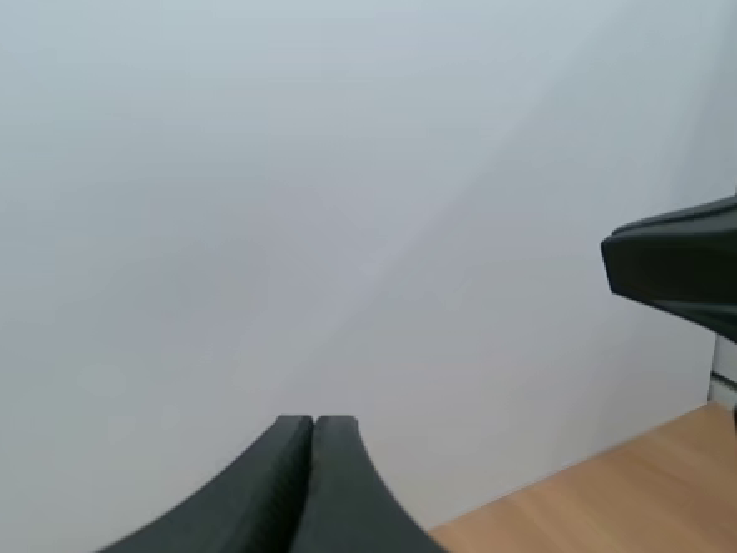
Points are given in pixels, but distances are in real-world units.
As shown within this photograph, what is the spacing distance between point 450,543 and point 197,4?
53.9 cm

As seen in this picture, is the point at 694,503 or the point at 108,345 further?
the point at 694,503

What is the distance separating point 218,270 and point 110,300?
0.076 meters

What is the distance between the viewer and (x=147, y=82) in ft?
1.339

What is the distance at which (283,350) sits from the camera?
0.525 m

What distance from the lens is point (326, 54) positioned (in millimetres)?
454

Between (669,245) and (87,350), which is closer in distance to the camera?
(669,245)

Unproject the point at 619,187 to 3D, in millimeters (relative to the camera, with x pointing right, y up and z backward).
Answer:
(245, 87, -623)

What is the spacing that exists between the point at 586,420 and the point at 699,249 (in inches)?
22.40

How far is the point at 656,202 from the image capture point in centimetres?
65.2

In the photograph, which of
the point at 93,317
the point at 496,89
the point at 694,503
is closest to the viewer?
the point at 93,317

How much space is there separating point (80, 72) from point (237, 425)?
0.289 metres

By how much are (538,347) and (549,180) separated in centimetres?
17.3

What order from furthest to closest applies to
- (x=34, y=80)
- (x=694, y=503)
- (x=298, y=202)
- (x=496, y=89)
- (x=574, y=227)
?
(x=694, y=503) → (x=574, y=227) → (x=496, y=89) → (x=298, y=202) → (x=34, y=80)

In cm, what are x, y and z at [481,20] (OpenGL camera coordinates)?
(8.8, 19.8, -49.8)

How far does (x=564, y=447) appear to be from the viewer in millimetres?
726

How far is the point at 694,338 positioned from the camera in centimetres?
76.1

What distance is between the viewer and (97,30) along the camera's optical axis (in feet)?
1.266

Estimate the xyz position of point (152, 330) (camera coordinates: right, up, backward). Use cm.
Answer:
(-15.5, -3.9, -47.0)

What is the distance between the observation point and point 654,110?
0.608 metres

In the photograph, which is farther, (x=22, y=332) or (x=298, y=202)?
(x=298, y=202)

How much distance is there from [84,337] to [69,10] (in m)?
0.210

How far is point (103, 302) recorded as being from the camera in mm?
446
